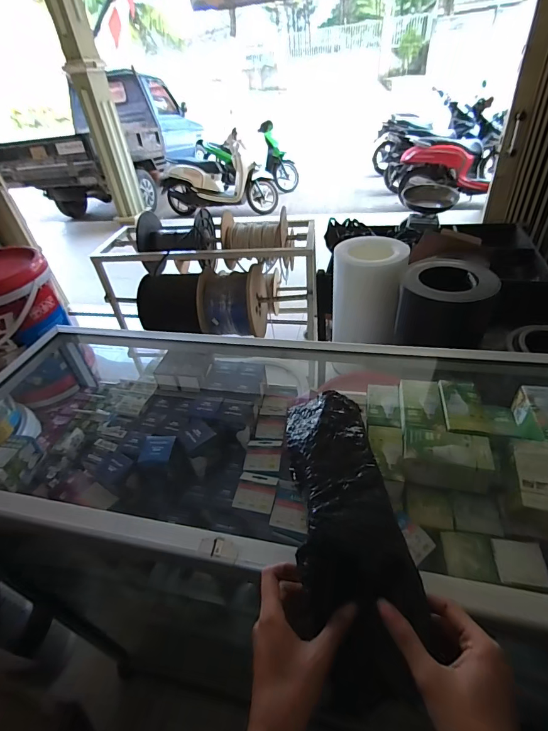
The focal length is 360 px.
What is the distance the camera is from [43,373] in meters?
1.189

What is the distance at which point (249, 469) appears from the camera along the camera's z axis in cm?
58.8

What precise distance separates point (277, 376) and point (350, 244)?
45.6 cm

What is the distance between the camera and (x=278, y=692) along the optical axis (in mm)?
269

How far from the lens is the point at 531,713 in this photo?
694 millimetres

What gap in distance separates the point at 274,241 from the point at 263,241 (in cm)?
6.9

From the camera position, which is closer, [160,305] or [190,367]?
[190,367]

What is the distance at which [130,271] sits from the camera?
5.708ft

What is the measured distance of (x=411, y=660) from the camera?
26.3 centimetres

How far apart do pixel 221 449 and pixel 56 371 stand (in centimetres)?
93.8

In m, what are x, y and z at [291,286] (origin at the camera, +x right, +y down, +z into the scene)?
(0.116, -0.510, 2.321)

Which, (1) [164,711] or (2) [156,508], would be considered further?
(1) [164,711]

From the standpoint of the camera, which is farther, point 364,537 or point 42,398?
point 42,398

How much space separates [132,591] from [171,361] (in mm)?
964

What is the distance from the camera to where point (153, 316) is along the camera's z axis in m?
1.648

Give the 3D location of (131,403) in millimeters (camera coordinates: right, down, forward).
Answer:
(-263, 69, 663)

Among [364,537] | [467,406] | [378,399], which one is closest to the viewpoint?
[364,537]

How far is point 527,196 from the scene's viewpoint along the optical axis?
204.6 centimetres

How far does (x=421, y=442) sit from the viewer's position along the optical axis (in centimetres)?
54.8

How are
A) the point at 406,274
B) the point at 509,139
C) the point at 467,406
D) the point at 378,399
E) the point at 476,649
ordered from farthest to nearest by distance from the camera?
the point at 509,139, the point at 406,274, the point at 378,399, the point at 467,406, the point at 476,649

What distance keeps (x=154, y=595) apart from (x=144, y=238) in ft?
4.998

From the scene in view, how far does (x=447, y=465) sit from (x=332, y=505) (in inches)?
10.14

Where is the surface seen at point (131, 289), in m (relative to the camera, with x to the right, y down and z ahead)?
(-0.722, -0.391, 1.827)
